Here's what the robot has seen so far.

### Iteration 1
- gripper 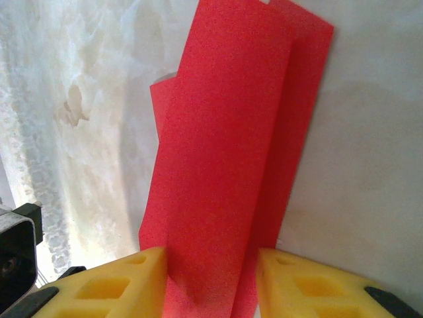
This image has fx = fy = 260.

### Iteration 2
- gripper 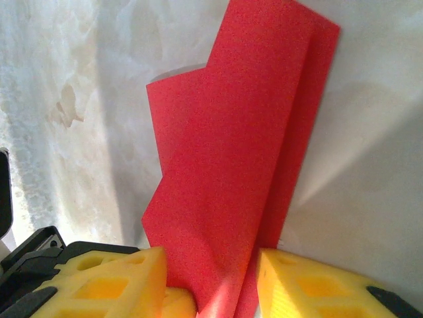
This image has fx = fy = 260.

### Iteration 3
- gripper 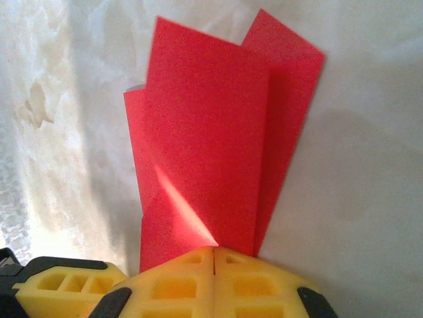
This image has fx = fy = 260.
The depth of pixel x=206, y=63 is 0.068 m.
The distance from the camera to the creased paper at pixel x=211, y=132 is 0.074 m.
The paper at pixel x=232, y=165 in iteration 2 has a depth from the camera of 0.083 m.
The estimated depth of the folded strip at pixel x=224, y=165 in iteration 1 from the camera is 0.083 m.
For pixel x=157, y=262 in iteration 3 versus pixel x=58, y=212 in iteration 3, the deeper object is pixel x=58, y=212 in iteration 3.
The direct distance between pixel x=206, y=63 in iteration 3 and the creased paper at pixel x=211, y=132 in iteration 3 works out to 0.019 m.
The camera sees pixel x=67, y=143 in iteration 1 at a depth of 0.216 m.
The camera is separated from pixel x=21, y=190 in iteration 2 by 0.381 m.
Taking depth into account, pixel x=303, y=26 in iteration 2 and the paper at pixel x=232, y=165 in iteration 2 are 0.043 m apart.
